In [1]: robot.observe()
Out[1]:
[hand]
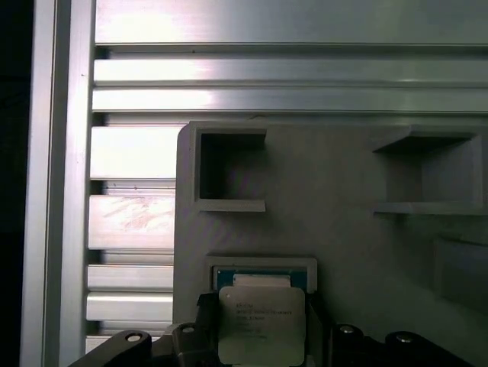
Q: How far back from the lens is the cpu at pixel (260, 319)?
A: 14.6 centimetres.
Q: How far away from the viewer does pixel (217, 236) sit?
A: 16.3 centimetres.
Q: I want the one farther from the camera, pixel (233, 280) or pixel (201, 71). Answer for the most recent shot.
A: Pixel (201, 71).
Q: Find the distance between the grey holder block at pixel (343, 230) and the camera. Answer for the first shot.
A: 16.4 centimetres.
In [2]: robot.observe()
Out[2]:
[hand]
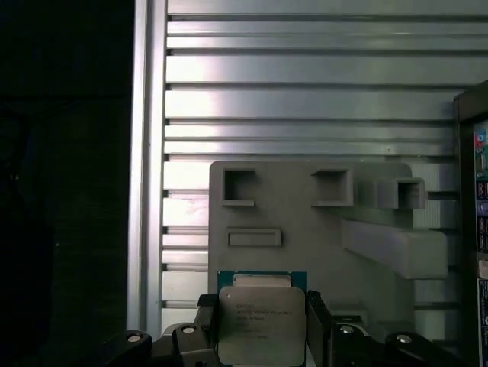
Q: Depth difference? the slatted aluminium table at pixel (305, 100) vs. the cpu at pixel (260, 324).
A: 18.9 centimetres.
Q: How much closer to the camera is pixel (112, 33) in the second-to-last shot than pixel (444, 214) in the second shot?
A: 14.9 centimetres.
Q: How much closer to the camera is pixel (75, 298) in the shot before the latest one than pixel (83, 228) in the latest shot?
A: 99.6 centimetres.
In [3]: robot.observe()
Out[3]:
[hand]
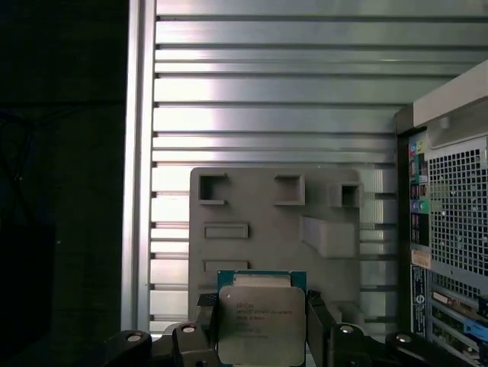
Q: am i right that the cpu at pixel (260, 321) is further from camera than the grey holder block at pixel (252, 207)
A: No.
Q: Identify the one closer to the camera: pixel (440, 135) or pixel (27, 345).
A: Pixel (440, 135).
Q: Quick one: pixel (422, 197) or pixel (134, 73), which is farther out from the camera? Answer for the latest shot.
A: Pixel (134, 73).
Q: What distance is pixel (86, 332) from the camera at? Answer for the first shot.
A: 17.2 centimetres.
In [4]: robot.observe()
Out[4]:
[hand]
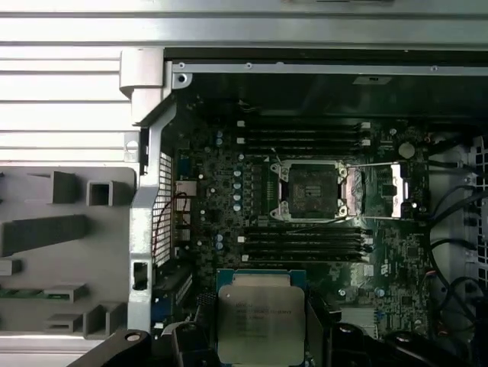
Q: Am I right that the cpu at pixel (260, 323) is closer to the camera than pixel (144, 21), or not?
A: Yes.
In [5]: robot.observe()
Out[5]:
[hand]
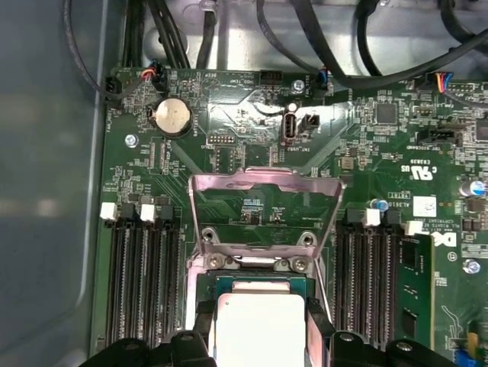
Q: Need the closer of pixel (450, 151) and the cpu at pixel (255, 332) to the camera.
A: The cpu at pixel (255, 332).
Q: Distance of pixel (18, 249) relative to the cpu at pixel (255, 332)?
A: 10.7 centimetres.
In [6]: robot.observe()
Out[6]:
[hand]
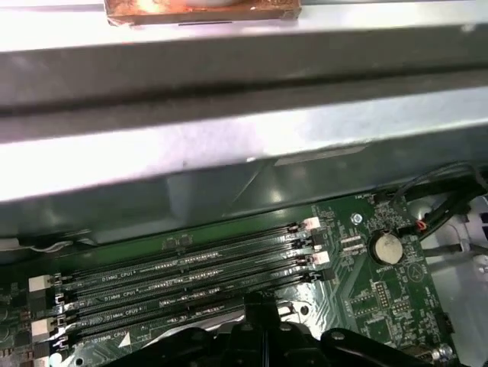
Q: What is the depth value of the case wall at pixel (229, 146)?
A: 4.0 centimetres.
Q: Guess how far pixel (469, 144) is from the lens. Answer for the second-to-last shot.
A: 17.3 centimetres.
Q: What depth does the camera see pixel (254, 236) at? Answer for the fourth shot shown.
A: 36.1 centimetres.
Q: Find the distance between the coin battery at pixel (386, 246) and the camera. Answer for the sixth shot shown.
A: 19.8 centimetres.
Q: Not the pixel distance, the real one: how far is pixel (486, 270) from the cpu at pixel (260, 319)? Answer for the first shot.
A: 10.3 centimetres.
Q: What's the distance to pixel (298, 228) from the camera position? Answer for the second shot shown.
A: 32.2 centimetres.
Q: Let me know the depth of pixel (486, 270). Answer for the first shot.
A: 13.2 centimetres.
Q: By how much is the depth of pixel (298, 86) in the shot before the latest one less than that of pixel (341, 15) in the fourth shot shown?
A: 22.1 centimetres.
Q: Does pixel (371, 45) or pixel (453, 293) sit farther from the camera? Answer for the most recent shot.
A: Pixel (453, 293).
